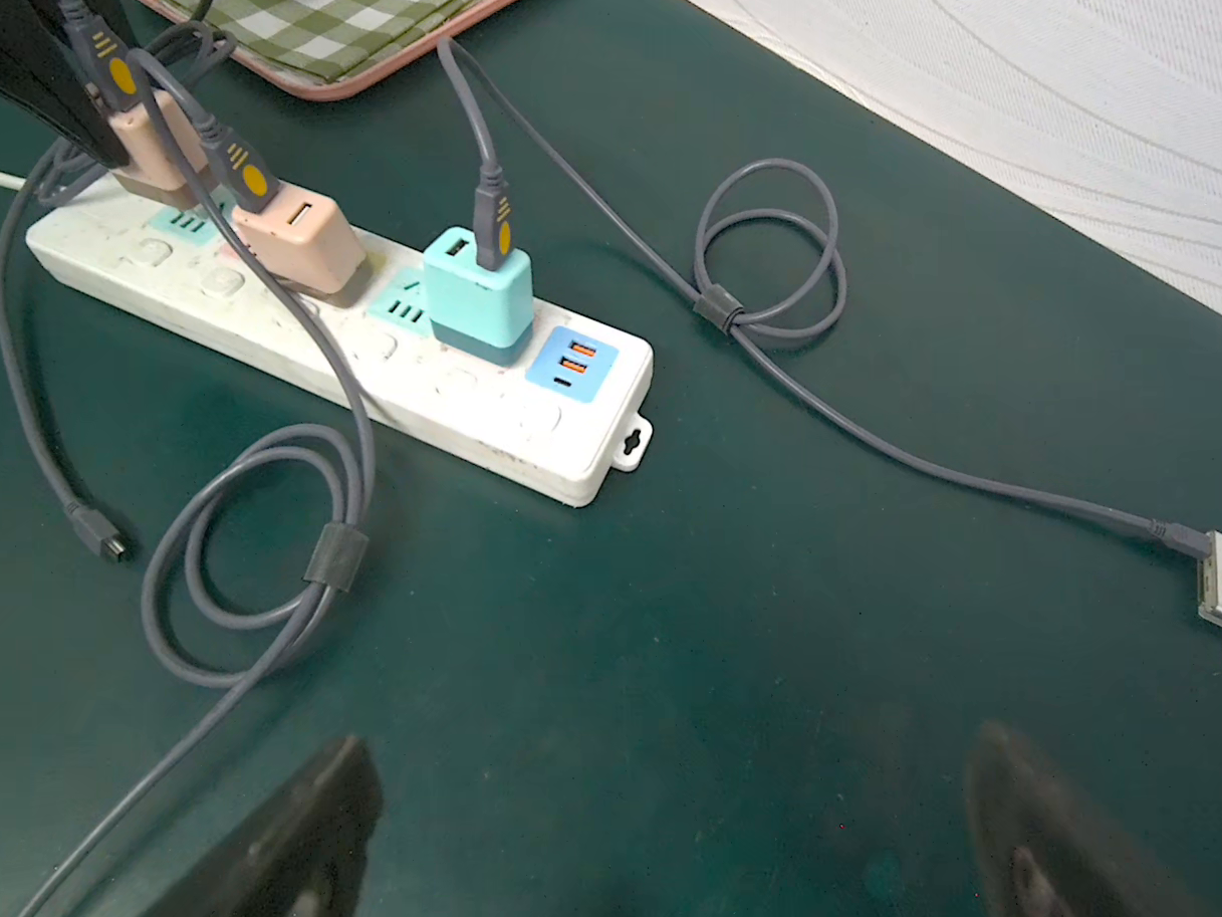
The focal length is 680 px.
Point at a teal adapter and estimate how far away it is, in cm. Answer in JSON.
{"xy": [478, 301], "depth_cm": 29.2}
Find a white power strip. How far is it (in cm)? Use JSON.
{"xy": [538, 419], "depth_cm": 30.5}
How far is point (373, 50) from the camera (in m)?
0.484
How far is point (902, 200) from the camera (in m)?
0.475
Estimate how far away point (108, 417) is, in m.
0.312
